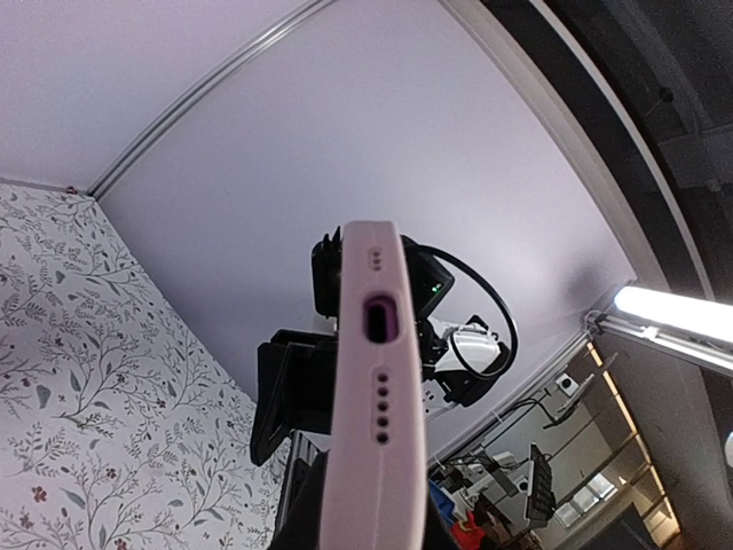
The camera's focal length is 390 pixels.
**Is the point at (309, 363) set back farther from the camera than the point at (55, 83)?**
No.

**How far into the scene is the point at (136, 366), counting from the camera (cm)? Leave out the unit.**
51.9

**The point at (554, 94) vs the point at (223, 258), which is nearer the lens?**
point at (223, 258)

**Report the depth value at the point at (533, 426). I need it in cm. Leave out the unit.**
362.9

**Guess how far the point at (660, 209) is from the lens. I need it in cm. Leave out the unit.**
209.7

